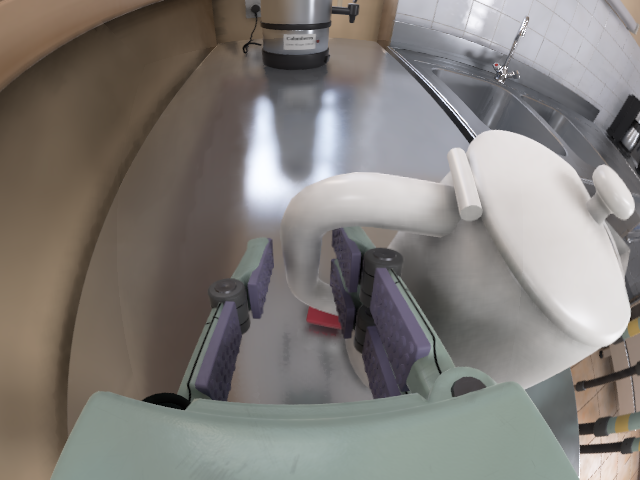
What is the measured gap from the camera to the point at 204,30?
2.102 ft

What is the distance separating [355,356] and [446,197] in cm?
14.8

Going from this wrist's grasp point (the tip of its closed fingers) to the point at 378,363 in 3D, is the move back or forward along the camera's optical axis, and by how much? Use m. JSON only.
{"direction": "back", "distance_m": 0.051}

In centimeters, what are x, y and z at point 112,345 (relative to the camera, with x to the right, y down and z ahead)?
(-21.3, 10.8, 19.0)

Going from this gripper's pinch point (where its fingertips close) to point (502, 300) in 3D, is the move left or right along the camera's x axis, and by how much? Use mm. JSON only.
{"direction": "right", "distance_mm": 64}

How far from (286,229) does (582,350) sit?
0.12 m

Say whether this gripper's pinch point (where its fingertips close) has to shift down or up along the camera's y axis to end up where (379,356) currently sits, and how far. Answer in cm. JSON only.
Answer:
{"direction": "down", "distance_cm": 2.6}

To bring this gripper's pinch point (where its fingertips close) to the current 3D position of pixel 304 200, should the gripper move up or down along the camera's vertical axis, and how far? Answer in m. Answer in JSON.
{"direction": "up", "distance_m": 0.028}

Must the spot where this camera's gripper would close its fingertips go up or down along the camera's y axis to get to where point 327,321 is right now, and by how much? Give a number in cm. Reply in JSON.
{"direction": "down", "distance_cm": 5.3}

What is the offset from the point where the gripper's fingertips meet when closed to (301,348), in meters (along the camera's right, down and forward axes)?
(-0.007, 0.081, 0.083)

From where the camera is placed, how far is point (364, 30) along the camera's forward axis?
0.83m

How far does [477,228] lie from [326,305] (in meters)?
0.12

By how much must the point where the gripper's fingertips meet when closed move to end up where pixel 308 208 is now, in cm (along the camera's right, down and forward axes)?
(0.5, -2.5, -3.7)

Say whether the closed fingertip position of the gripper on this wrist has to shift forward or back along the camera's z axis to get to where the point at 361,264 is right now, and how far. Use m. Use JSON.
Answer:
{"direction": "back", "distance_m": 0.025}

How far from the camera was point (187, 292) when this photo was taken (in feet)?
0.76

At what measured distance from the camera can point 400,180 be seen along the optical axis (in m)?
0.08

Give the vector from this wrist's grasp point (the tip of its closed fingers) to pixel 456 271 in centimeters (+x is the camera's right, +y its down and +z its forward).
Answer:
(5.5, -0.3, -5.0)

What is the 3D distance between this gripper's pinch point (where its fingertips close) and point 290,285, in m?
0.03

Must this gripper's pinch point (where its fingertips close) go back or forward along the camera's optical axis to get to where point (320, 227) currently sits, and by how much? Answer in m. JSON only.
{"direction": "back", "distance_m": 0.033}

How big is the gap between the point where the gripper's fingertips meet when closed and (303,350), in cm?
11.6
